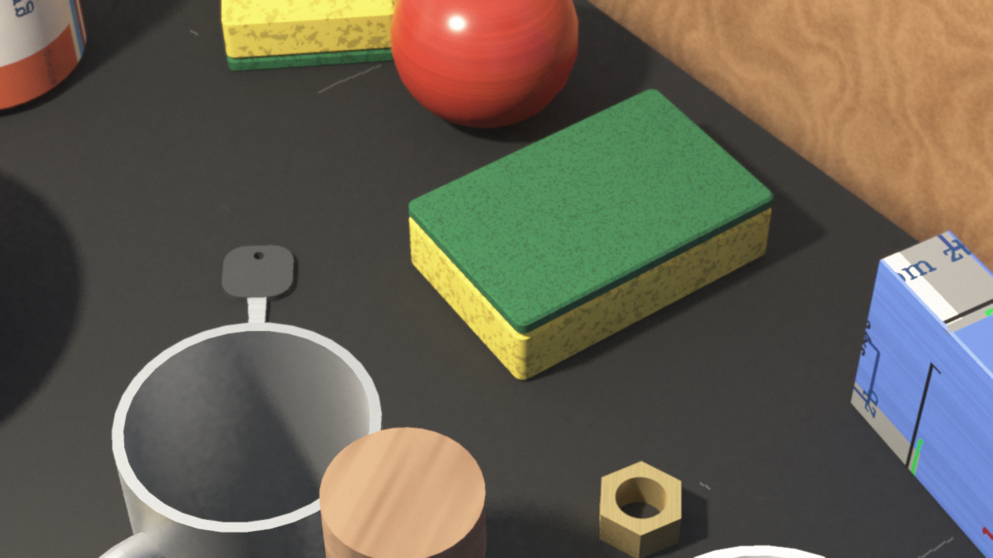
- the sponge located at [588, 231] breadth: 78 mm
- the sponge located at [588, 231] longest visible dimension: 116 mm
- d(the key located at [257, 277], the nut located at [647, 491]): 169 mm
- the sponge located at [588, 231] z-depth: 671 mm
